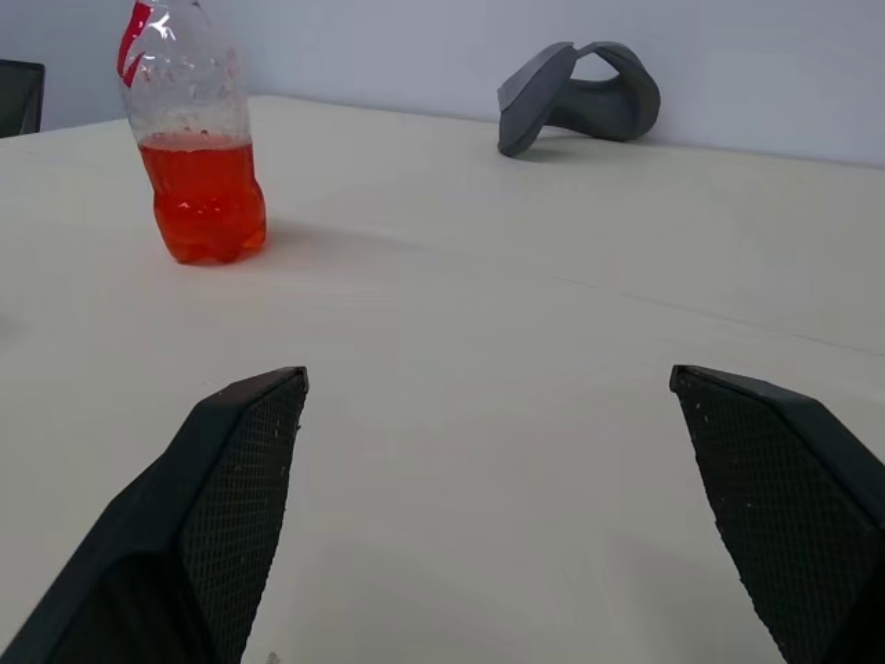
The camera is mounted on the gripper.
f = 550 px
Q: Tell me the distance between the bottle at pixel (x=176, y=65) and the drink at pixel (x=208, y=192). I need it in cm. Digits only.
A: 6.2
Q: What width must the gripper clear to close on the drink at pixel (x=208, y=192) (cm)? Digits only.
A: 5.5
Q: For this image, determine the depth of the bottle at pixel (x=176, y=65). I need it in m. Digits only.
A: 0.260
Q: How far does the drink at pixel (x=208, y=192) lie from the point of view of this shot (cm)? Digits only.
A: 29.1
